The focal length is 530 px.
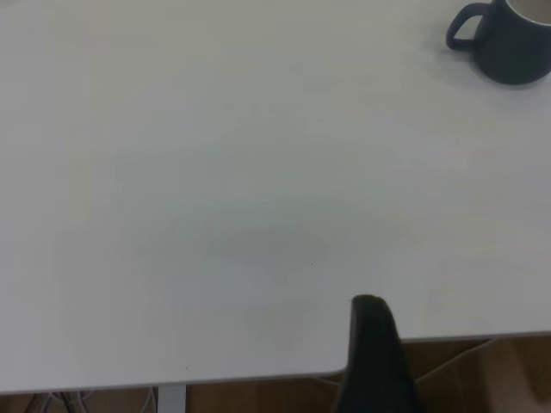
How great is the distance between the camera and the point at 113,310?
0.460m

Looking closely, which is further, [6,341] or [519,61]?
[519,61]

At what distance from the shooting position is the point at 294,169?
1.713 feet

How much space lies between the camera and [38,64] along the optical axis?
576mm

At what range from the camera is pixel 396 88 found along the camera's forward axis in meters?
0.566

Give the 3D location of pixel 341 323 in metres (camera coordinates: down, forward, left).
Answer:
(0.023, 0.109, -0.012)

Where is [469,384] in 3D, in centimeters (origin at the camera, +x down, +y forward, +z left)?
(43.1, 133.5, -47.2)

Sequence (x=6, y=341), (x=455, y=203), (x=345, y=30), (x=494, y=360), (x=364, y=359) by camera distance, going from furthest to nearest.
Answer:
(x=494, y=360) > (x=345, y=30) > (x=455, y=203) > (x=6, y=341) > (x=364, y=359)

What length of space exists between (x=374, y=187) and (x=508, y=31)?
19.3cm

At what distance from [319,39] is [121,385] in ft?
1.350

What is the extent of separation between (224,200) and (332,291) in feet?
0.444

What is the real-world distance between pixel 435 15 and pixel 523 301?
1.118 ft

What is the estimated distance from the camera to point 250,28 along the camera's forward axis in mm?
600

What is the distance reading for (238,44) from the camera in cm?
59.1

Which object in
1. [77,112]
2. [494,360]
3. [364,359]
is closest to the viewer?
[364,359]

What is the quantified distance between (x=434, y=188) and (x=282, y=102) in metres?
0.179

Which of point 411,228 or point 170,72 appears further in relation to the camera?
point 170,72

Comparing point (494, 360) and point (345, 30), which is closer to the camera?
point (345, 30)

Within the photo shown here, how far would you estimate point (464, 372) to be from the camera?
4.418ft

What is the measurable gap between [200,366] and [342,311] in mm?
352

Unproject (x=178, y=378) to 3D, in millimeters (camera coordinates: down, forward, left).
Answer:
(136, 437, 85)

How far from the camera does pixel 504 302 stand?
46.5 centimetres

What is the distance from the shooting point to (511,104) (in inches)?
21.91
